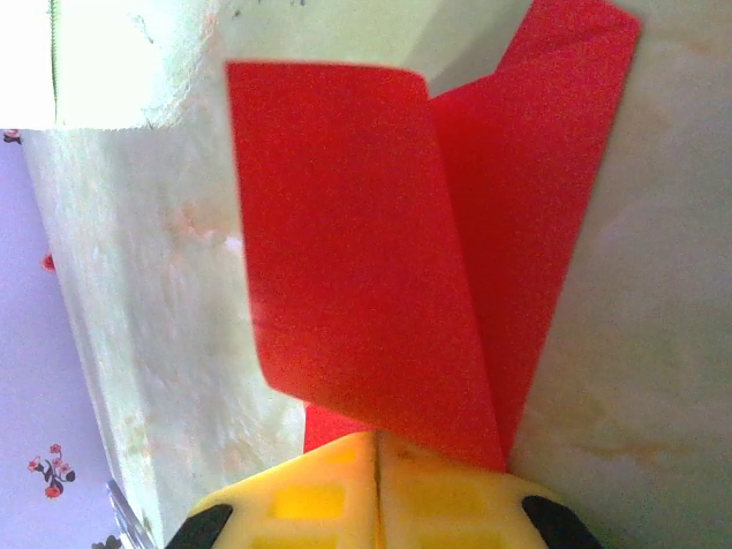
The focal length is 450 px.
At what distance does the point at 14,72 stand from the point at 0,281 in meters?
0.42

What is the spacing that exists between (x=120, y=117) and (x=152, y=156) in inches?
1.64

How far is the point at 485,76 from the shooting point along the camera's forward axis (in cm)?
6.1

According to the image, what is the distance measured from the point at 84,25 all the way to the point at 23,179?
503 millimetres

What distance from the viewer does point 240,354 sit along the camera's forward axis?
150 millimetres

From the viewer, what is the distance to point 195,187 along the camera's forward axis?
0.15 meters

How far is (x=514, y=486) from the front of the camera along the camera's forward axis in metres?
0.07

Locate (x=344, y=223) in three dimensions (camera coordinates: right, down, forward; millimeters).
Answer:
(-4, -8, 73)

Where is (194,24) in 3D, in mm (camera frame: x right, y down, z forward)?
(-48, -70, 125)

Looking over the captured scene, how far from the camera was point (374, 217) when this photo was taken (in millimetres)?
71

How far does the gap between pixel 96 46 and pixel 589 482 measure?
24.8 cm

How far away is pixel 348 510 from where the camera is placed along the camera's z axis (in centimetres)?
6.2

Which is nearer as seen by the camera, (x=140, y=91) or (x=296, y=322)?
(x=296, y=322)

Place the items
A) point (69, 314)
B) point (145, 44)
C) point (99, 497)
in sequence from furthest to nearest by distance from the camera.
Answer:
point (99, 497) > point (69, 314) > point (145, 44)

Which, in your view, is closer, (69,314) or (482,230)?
(482,230)

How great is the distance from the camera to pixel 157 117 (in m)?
0.16

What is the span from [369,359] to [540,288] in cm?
3.2

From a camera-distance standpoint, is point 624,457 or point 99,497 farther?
point 99,497

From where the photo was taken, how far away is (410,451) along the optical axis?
3.10 inches

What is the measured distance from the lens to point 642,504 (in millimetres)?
57

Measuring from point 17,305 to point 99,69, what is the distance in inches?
20.35

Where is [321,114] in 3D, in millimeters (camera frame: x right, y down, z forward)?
(-7, -25, 69)

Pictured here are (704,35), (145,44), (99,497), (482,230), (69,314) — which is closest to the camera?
(704,35)
